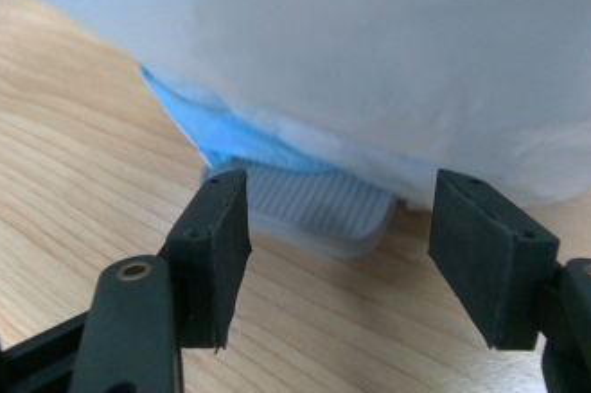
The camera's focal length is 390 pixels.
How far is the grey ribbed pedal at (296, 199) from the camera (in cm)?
12.8
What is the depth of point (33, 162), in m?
0.20
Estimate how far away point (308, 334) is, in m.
0.13
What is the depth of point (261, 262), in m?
0.15
